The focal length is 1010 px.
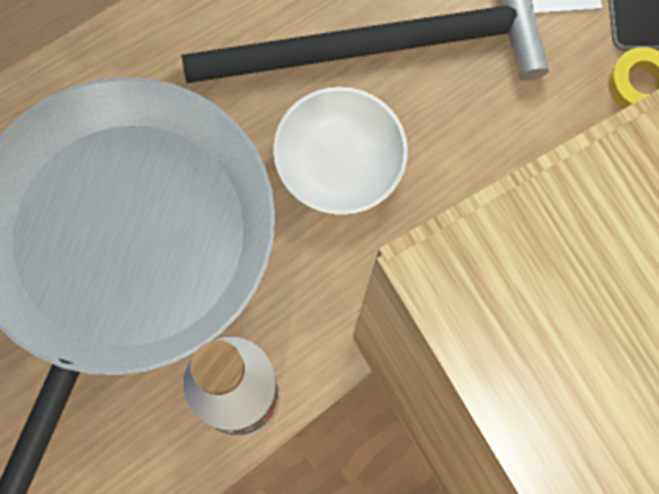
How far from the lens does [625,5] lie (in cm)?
89.1

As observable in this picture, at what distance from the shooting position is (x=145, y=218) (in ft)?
2.761

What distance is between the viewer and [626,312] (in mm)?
526

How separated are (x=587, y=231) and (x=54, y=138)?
0.484 metres

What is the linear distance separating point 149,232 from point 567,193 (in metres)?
0.406

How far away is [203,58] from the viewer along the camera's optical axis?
85.2cm

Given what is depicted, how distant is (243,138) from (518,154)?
23.7cm

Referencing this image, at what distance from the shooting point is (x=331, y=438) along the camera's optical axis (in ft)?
2.646

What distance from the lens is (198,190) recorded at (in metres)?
0.848

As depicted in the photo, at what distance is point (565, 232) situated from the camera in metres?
0.536

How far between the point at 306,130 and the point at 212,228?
0.377 feet

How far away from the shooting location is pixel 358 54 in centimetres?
86.6

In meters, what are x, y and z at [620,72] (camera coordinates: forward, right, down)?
(0.864, 0.253, -0.151)

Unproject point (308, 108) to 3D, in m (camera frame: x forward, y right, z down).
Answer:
(0.854, -0.018, -0.117)
